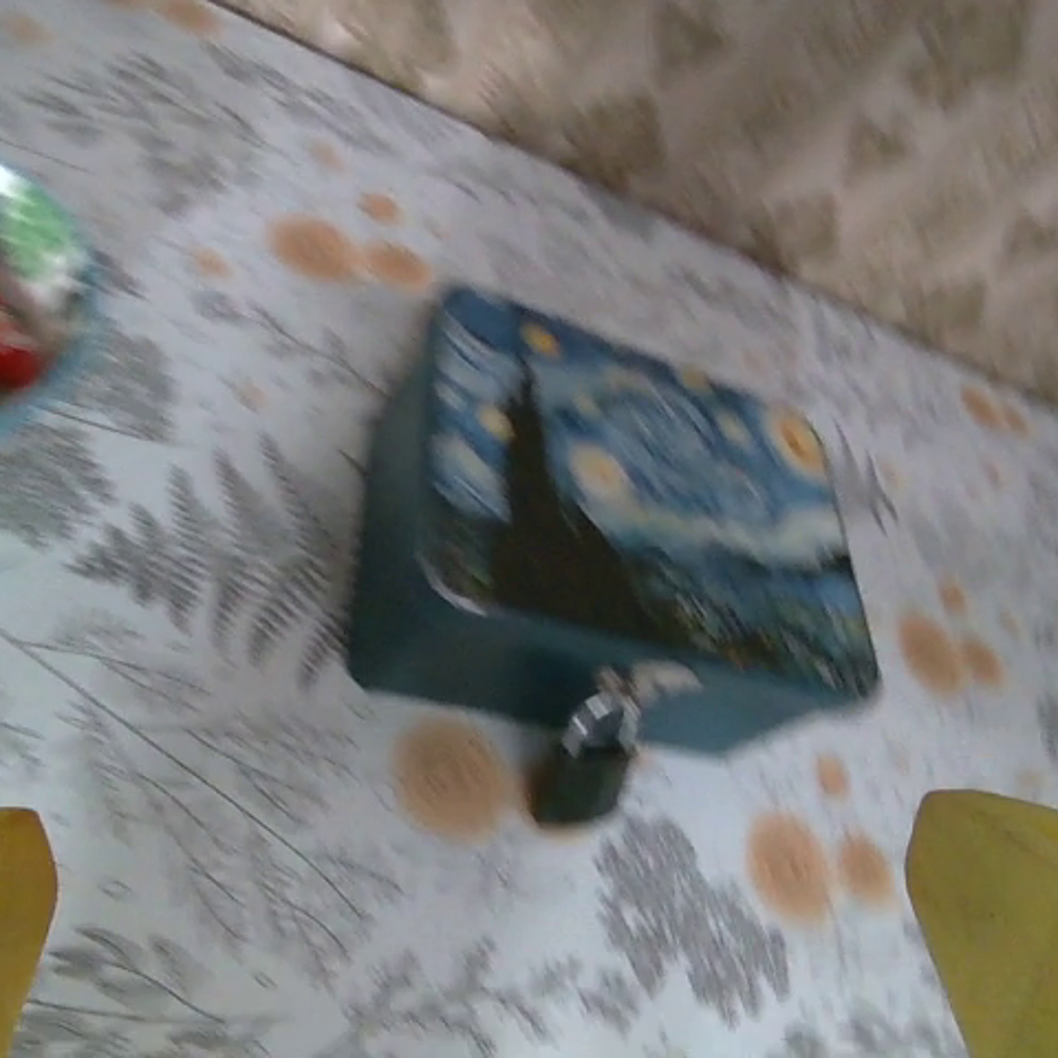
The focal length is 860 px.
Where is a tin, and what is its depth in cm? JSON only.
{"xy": [631, 532], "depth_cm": 27.5}
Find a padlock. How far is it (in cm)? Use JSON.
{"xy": [587, 763], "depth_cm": 27.9}
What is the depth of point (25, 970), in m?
0.090
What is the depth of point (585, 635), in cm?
24.7
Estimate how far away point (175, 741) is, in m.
0.254
